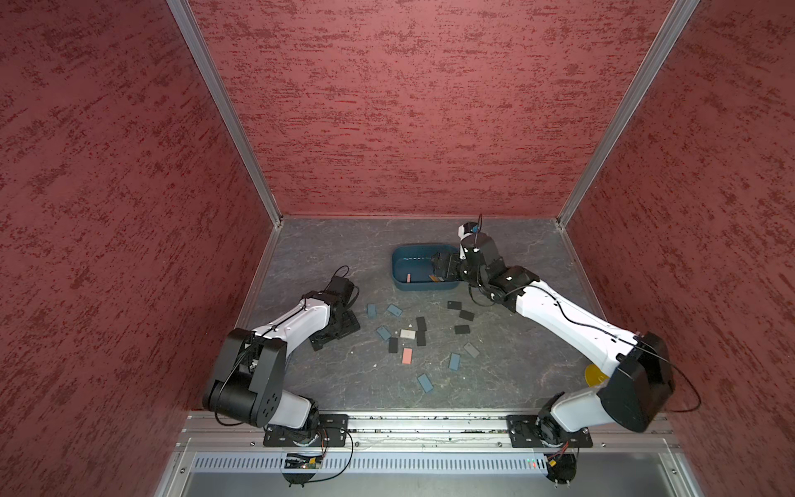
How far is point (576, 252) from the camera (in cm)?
119.2
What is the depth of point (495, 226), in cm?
121.4
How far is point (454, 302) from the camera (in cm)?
99.1
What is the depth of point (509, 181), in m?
1.121
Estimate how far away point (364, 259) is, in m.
1.103
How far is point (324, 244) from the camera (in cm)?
114.3
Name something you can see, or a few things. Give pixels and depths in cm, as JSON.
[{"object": "grey eraser tilted", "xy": [468, 347], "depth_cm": 89.1}, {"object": "blue eraser", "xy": [455, 359], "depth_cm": 86.6}, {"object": "blue eraser", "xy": [384, 333], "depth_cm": 91.7}, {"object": "pink eraser", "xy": [407, 352], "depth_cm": 88.1}, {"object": "blue eraser tilted top", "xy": [393, 309], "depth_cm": 96.9}, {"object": "black eraser", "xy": [420, 321], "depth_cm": 94.8}]
